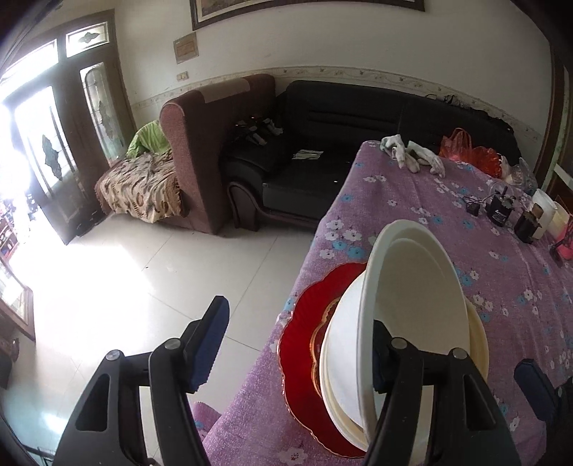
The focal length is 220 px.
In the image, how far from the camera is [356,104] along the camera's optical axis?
3.886ft

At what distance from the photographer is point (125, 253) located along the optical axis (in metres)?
1.403

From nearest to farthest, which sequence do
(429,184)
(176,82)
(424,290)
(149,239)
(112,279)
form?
(424,290) → (429,184) → (112,279) → (149,239) → (176,82)

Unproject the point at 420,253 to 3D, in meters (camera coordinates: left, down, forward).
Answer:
(-0.106, 0.010, 0.150)

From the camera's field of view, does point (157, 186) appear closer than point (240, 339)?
No

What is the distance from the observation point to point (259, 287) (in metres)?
1.174

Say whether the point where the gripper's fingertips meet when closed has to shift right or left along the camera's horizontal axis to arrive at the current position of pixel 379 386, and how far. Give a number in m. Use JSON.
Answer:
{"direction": "right", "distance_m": 0.034}

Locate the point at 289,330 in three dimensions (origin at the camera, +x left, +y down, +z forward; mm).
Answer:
(-3, 75, 176)

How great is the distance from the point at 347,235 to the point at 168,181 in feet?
4.225

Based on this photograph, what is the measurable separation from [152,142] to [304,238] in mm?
1802

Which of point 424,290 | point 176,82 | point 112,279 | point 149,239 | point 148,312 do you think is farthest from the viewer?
point 176,82

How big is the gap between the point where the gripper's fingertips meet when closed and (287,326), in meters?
0.059

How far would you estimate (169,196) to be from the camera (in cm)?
123.7

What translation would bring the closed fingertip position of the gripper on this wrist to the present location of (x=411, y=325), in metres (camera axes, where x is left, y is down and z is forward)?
(-0.098, 0.031, 0.012)

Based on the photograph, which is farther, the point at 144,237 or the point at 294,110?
the point at 144,237

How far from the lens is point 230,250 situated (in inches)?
53.74

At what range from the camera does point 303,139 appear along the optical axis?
1.402 meters

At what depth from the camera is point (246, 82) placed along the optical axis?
1.147 m

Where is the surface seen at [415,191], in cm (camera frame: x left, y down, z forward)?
(-28.0, -10.7, 40.9)

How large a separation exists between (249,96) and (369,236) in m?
1.317

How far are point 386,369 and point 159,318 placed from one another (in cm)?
128.8

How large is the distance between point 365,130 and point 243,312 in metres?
1.311

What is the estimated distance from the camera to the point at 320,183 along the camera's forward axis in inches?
43.31

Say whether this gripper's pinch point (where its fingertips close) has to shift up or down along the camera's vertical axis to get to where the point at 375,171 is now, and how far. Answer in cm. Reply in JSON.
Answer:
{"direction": "up", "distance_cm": 19.4}

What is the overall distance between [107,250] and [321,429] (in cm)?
205.9

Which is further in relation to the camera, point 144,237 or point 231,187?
point 144,237

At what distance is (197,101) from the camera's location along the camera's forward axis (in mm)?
857
